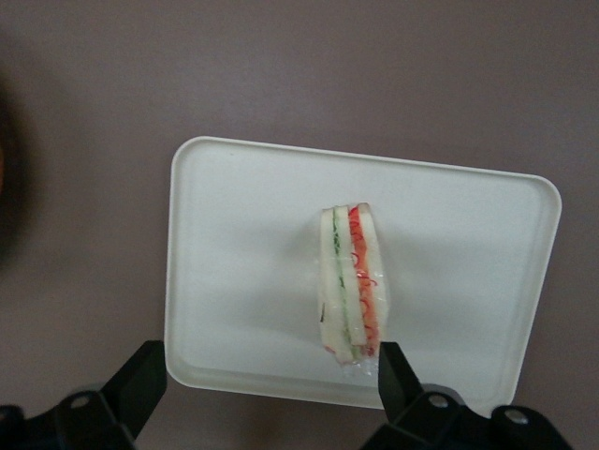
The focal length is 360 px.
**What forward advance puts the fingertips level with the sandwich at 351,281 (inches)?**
6.3 in

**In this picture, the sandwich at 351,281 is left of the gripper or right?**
Right

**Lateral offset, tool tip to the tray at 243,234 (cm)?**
4.6 cm to the left

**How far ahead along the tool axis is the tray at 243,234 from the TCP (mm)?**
212 mm

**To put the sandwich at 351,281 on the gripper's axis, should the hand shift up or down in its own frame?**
Down

